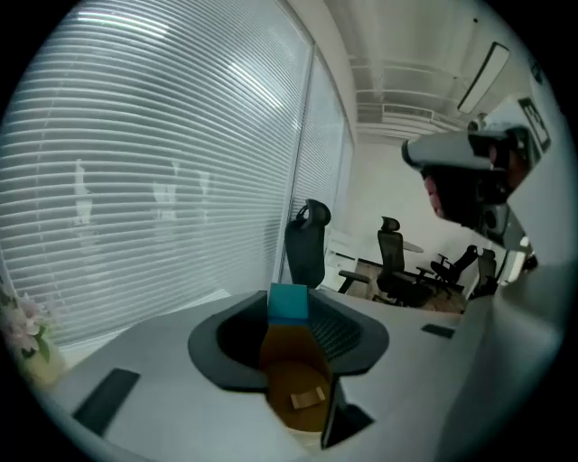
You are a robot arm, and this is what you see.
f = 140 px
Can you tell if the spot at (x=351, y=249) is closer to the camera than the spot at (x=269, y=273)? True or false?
false
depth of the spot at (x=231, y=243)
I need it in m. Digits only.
0.50
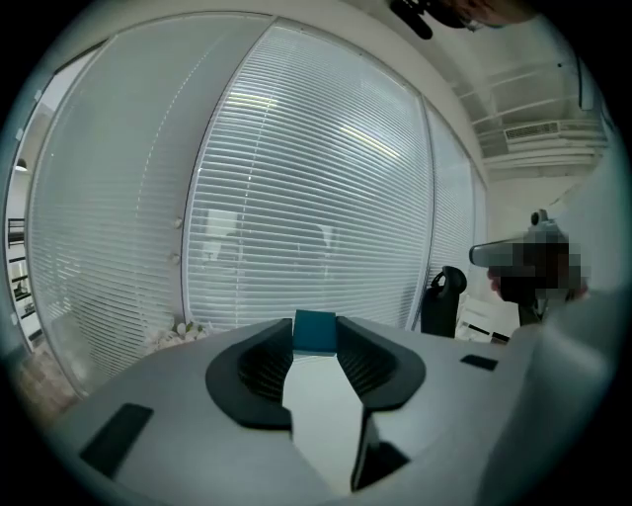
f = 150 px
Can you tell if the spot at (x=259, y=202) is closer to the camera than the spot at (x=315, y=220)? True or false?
true
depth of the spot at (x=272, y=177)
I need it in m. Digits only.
0.39
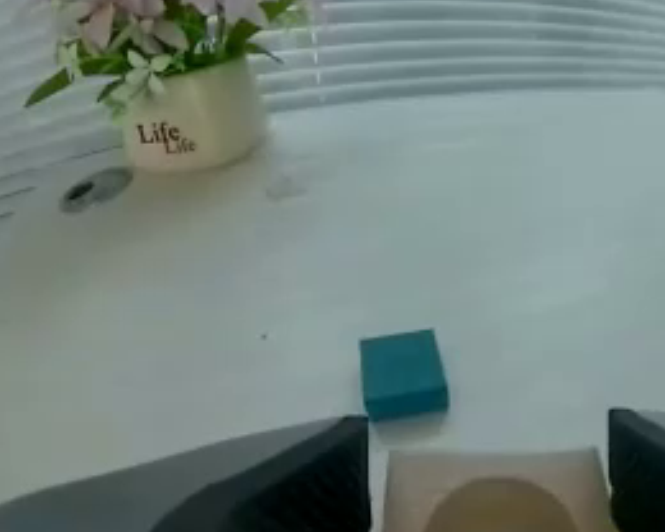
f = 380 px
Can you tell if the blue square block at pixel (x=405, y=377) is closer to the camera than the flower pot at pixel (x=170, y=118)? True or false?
true
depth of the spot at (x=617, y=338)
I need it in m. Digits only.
0.14
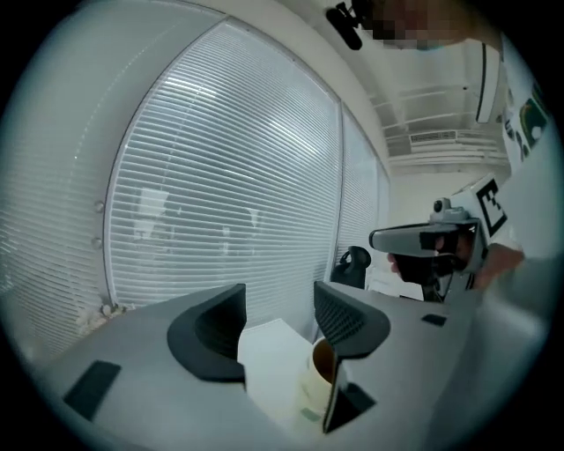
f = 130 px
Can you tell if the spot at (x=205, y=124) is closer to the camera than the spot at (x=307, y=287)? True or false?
true
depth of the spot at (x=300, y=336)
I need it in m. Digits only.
0.46
